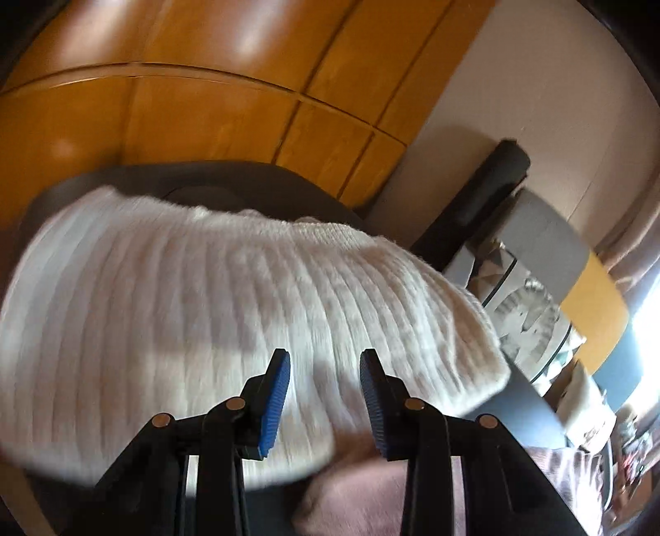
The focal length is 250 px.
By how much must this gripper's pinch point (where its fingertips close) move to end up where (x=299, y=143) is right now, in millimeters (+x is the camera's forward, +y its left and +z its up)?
(484, 70, 428)

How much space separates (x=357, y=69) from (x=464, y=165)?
67.0cm

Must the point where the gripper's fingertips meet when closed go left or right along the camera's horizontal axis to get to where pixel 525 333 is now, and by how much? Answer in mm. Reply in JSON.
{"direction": "right", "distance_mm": 641}

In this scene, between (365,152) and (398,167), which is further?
(398,167)

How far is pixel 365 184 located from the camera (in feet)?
3.38

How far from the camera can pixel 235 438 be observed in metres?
0.06

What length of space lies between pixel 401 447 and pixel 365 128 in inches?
35.86

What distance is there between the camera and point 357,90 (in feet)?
1.91

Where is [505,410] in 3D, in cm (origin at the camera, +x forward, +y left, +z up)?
(30.6, -29.8, -20.3)

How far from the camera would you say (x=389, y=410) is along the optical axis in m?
0.07

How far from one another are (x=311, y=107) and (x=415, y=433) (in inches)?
27.60

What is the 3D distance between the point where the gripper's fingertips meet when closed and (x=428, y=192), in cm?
113.6

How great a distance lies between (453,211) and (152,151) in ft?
3.23

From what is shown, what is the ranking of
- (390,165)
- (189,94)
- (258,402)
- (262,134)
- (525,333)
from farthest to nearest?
(390,165) > (525,333) > (262,134) > (189,94) > (258,402)

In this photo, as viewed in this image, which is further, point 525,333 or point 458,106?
point 458,106

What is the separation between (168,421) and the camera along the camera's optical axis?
6.3cm

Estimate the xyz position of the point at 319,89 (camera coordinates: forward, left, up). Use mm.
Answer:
(502, 15, 503)

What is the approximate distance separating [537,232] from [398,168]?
724mm

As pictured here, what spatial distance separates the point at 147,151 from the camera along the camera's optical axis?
350mm

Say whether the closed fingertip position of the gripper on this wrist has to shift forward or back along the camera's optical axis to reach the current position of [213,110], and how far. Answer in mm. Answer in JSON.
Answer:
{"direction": "forward", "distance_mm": 249}

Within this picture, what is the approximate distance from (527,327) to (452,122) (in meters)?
0.94

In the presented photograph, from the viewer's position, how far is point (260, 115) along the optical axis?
1.530 ft

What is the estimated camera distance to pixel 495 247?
73.0cm

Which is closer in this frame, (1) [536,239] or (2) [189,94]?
(2) [189,94]

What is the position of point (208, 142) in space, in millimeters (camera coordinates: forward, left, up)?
(431, 244, 304)

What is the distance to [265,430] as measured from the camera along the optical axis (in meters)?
0.07

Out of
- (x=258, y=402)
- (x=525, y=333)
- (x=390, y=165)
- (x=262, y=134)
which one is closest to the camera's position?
(x=258, y=402)
